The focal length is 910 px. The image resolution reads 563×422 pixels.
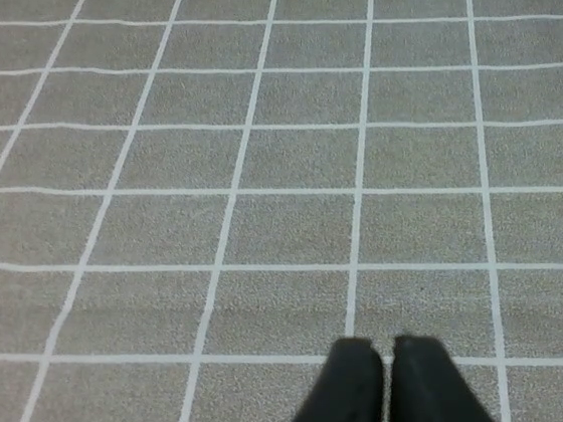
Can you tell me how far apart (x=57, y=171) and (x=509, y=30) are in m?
0.222

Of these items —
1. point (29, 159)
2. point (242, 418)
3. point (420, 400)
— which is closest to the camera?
point (420, 400)

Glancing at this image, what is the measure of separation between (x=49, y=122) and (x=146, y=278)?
0.361ft

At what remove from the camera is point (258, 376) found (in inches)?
12.25

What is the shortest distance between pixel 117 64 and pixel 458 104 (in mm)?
166

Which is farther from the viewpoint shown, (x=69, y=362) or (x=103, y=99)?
(x=103, y=99)

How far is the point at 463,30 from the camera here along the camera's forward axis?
44.0cm

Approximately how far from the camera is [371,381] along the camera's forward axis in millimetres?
100

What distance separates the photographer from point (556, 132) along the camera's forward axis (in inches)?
15.06

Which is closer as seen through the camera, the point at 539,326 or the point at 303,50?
the point at 539,326

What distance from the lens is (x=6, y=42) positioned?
0.465 m

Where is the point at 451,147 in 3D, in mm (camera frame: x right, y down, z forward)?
(73, -27, 383)

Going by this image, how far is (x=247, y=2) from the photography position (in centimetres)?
47.6

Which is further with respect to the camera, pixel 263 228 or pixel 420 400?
pixel 263 228

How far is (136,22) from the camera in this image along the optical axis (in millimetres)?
470

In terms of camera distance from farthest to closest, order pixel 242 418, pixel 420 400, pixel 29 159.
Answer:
pixel 29 159 → pixel 242 418 → pixel 420 400

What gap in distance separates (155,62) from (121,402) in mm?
191

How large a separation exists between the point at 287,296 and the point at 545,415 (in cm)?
10.1

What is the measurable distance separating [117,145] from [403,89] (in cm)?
13.0

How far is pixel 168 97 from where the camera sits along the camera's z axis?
0.423 m

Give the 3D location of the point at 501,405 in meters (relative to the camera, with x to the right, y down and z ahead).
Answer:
(0.071, 0.063, 0.292)

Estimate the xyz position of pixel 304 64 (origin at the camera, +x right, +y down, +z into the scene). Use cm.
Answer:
(1.1, -7.0, 43.3)

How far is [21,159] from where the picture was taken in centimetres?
40.2
